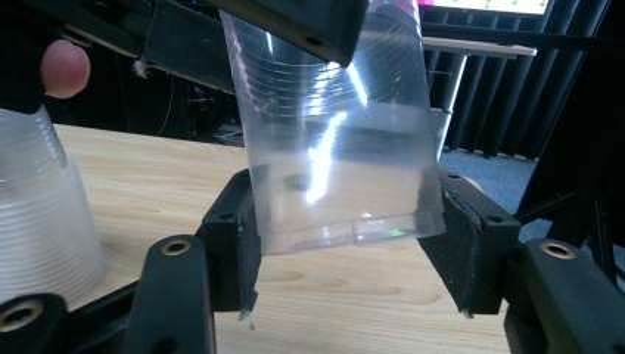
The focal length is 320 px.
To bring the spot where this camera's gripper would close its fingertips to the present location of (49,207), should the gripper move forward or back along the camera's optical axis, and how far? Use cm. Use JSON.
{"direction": "forward", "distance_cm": 8.9}

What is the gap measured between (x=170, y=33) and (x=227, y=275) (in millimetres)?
87

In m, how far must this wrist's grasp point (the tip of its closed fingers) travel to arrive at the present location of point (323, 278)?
0.185

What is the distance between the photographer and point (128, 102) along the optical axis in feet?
4.618

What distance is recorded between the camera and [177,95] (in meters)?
1.490

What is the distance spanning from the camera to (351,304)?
256mm

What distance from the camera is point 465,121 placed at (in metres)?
2.110

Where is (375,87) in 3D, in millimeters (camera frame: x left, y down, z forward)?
(-14, -20, 72)

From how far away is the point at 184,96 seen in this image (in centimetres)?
152.9

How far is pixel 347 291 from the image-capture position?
0.267 metres

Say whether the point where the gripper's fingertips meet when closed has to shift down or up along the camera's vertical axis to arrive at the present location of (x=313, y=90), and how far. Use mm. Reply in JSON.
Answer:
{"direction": "up", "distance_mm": 25}

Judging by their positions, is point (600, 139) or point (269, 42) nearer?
point (269, 42)

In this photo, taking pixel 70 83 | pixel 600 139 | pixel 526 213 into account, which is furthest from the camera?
pixel 526 213

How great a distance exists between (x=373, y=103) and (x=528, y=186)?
1422 millimetres

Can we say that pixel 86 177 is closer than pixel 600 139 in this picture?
Yes

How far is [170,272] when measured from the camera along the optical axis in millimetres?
62

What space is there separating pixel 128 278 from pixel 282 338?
13.7 cm

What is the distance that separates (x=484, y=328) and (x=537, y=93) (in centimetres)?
218.3

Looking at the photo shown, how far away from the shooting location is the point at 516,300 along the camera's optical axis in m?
0.070

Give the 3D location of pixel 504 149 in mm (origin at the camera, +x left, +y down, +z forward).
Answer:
(-1300, -179, 2145)

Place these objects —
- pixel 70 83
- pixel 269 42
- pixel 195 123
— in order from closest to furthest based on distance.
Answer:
pixel 269 42 < pixel 70 83 < pixel 195 123

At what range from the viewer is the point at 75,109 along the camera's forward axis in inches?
56.12

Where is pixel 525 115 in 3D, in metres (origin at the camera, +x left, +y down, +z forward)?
(-1.352, -0.383, 2.012)

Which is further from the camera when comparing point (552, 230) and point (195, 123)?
point (195, 123)

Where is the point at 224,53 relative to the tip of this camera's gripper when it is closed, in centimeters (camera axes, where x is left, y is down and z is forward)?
(4.3, -5.4, 1.2)

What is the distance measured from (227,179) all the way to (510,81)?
2108 millimetres

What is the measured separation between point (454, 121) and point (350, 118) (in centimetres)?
229.1
